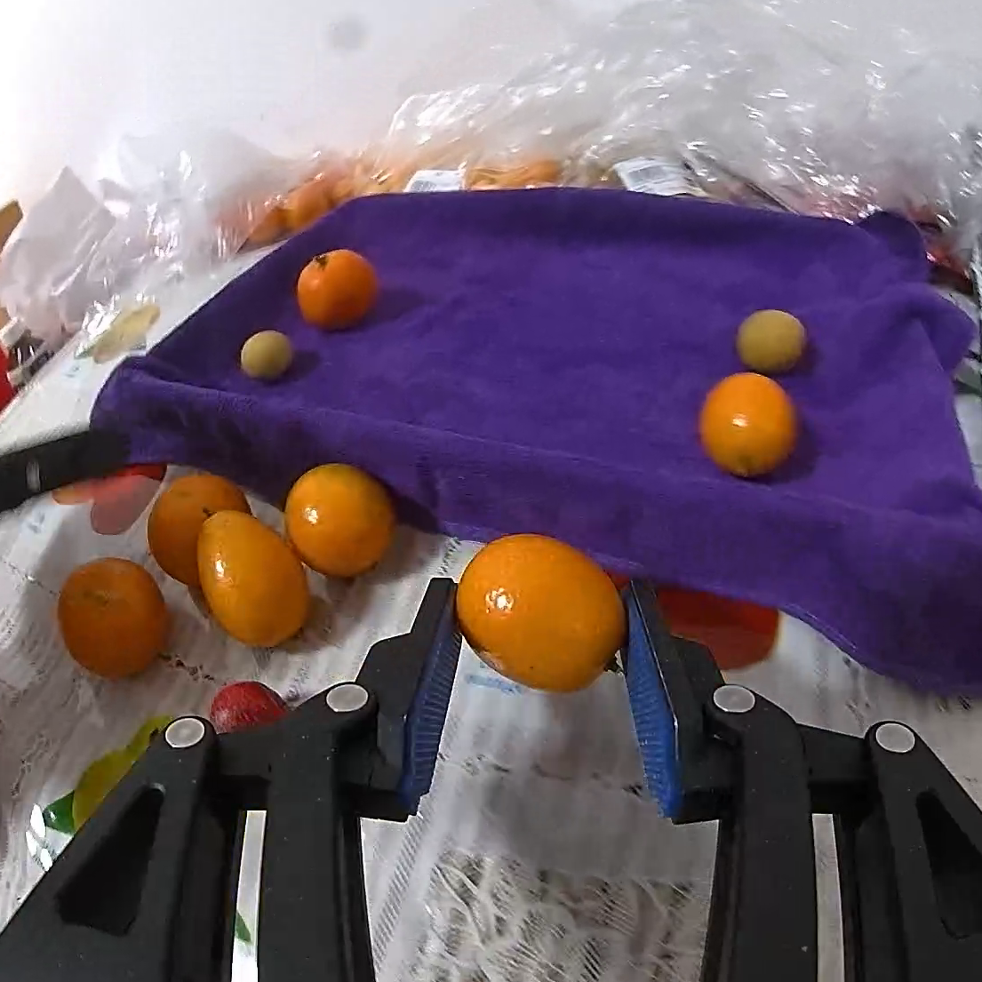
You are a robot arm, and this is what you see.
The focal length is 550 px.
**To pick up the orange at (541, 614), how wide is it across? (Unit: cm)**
3.5 cm

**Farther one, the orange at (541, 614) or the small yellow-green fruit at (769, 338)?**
the small yellow-green fruit

